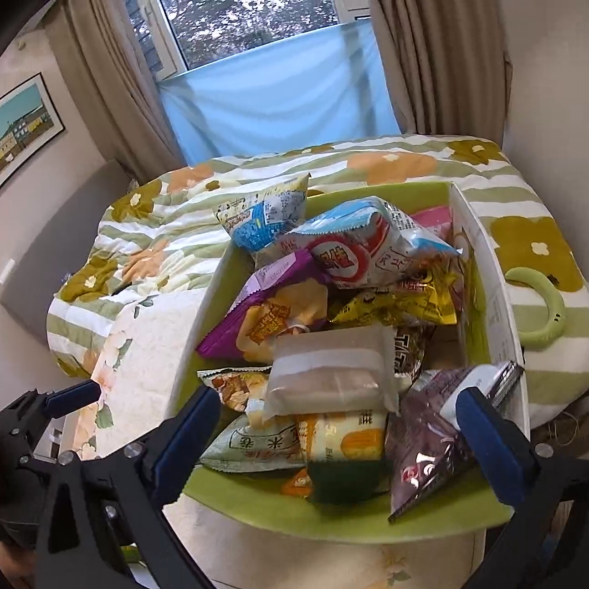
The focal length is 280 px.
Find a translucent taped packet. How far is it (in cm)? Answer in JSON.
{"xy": [330, 369], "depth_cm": 19.0}
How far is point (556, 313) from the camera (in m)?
0.422
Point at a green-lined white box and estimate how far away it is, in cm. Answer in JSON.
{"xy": [345, 519], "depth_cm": 13.2}
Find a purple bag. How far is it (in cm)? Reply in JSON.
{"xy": [262, 314], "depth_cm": 23.0}
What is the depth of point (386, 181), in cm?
80.7
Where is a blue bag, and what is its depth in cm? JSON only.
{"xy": [262, 218], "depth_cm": 25.7}
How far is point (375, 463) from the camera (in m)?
0.162
